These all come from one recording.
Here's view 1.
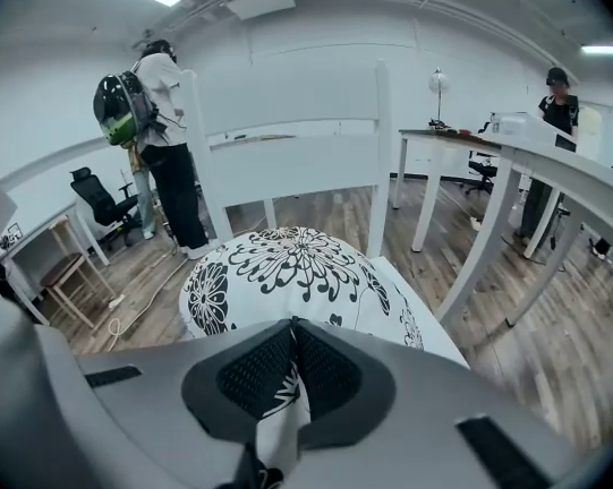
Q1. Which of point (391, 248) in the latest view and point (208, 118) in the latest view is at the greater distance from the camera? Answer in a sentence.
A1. The farther one is point (391, 248) in the latest view.

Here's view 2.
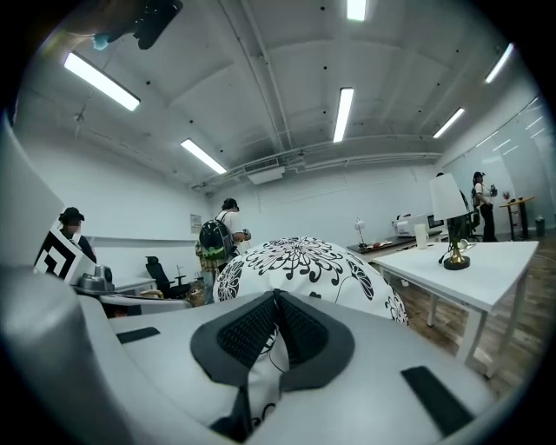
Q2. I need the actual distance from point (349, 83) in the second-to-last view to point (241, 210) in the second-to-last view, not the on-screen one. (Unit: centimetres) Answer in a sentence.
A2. That's roughly 183.4 cm.

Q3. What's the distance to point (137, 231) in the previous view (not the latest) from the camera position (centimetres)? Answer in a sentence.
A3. I'd say 162.0 cm.

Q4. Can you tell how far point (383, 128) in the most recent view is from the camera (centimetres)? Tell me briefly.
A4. Estimated at 272.2 cm.

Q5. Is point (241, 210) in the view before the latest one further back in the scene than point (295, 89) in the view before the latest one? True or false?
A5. True

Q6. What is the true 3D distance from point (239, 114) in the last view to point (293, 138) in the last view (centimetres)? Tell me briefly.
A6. About 152.4 cm apart.

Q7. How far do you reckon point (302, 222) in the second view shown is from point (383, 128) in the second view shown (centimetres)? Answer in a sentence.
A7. They're about 381.6 cm apart.

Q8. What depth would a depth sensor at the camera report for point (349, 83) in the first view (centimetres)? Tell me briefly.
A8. Estimated at 19.0 cm.

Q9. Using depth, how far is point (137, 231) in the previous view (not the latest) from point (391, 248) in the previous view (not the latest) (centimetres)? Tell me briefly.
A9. roughly 281.4 cm

